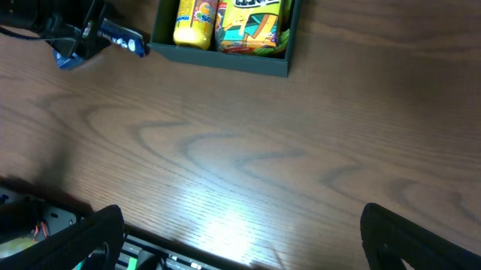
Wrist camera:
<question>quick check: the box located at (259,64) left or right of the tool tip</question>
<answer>right</answer>
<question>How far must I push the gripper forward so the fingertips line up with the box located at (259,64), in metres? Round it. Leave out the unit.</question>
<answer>0.28</answer>
